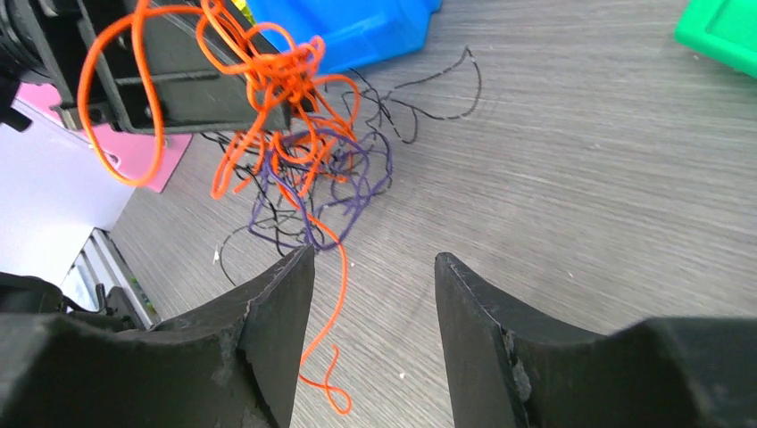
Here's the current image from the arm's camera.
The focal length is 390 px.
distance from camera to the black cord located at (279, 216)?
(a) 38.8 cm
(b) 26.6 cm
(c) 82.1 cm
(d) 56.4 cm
(a) 38.8 cm
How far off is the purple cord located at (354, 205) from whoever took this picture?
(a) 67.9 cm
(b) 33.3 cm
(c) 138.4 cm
(b) 33.3 cm
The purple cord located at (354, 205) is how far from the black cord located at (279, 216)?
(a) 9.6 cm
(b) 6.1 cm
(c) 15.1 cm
(a) 9.6 cm
